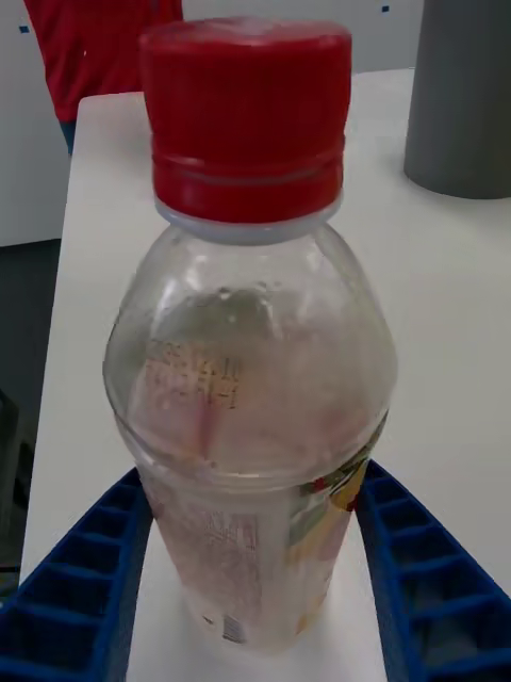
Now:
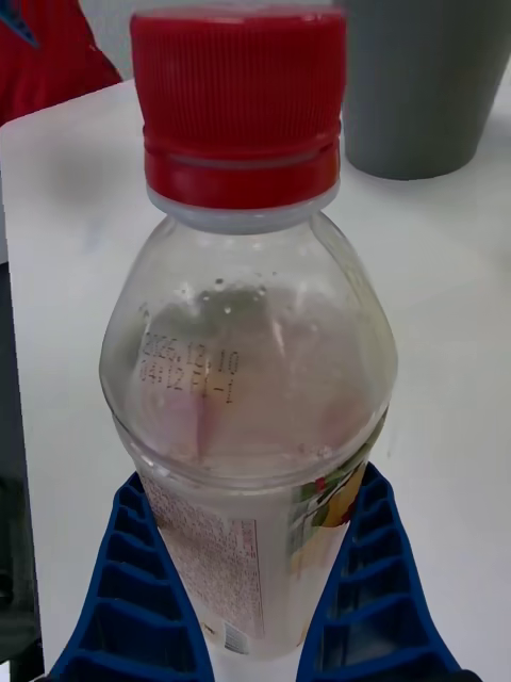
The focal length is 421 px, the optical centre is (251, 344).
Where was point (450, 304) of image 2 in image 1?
[490, 295]
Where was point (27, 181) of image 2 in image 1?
[102, 135]
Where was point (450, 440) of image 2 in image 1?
[478, 398]
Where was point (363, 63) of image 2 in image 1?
[445, 77]
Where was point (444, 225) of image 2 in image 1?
[491, 237]
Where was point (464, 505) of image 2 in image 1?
[486, 452]
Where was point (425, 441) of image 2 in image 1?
[452, 394]
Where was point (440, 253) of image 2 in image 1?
[485, 256]
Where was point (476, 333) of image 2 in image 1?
out of view
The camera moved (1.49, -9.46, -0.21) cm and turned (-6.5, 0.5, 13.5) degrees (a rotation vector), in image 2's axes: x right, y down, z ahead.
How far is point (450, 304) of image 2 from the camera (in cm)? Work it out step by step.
In image 1: (490, 295)
Lens distortion: small
With the camera's turn undone = (490, 295) rotated by (6.5, -0.5, -13.5) degrees = (468, 191)
Parallax in y = 191 - 304 = -113 px
Pixels from centre = 191 - 344 = -153 px
Depth = (focal length · move down - pixels from centre · move ahead) / parallax = (421 · (-9.46) - (-153) · (-0.21)) / (-113) = (-3982.66 - 32.13) / (-113) = -4014.79 / (-113) = 35.5 cm
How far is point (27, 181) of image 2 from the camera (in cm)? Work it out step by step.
In image 1: (102, 135)
Lens distortion: small
With the camera's turn undone = (102, 135) rotated by (6.5, -0.5, -13.5) degrees = (35, 116)
Parallax in y = 116 - 181 = -65 px
Pixels from centre = 116 - 344 = -228 px
Depth = (focal length · move down - pixels from centre · move ahead) / parallax = (421 · (-9.46) - (-228) · (-0.21)) / (-65) = (-3982.66 - 47.88) / (-65) = -4030.54 / (-65) = 62.0 cm
